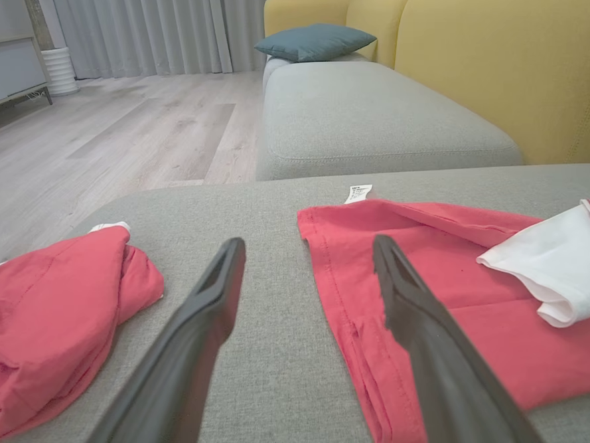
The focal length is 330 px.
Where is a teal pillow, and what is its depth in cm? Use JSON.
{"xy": [320, 42], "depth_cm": 157.6}
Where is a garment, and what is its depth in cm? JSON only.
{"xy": [34, 314], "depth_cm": 22.3}
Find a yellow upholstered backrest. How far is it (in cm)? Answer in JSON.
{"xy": [580, 50], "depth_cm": 56.9}
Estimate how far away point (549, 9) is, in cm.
63.4
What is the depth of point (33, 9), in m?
2.50
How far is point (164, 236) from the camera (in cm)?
35.4
